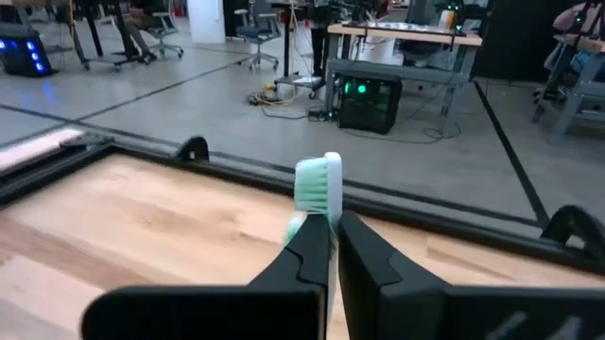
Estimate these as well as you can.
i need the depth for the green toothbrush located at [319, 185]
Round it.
Estimated at 0.1 m.
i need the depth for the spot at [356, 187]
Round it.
Estimated at 2.1 m.
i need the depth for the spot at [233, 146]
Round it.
Estimated at 2.5 m.
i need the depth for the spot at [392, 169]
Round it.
Estimated at 2.3 m.
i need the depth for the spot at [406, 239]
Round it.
Estimated at 0.4 m.
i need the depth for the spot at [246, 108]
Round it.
Estimated at 3.3 m.
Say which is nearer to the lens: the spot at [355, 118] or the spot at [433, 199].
The spot at [433, 199] is closer to the camera.
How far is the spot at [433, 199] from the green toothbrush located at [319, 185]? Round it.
Around 2.1 m.
